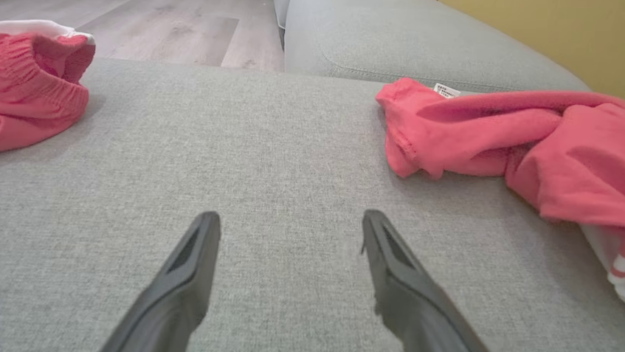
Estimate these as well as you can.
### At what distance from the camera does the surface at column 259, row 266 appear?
17.2 centimetres from the camera.

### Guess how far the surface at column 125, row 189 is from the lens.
Looks like 19.9 centimetres.

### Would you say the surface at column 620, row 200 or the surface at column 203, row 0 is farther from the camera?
The surface at column 203, row 0.

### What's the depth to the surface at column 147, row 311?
7.0 centimetres or so.

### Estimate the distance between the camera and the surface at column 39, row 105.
Around 21.9 centimetres.

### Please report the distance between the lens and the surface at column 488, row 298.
Estimated at 17.7 centimetres.

